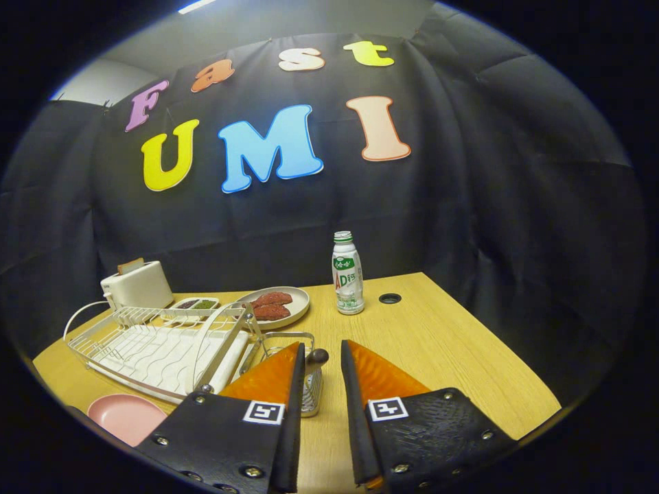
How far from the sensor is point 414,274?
0.68 meters

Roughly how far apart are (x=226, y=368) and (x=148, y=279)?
461mm

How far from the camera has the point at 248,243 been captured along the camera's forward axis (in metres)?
0.71

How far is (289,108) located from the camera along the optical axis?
0.62m

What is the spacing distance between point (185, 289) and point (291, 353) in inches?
32.68

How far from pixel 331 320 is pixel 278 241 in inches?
14.32

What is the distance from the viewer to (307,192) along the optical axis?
677 millimetres

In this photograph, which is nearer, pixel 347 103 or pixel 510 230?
pixel 510 230

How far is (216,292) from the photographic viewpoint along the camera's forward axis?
714mm

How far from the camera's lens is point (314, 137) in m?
0.64

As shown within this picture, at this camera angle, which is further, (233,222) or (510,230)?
(233,222)

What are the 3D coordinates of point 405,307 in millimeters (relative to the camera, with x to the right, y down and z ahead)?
(171, 153, 469)

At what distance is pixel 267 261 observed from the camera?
72.1 cm

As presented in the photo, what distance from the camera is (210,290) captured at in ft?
2.43

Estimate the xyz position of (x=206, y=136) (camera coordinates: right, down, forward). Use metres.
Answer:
(-0.447, -0.476, 0.648)

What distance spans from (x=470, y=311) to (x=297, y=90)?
113.4 cm

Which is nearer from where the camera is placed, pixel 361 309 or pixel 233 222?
pixel 361 309
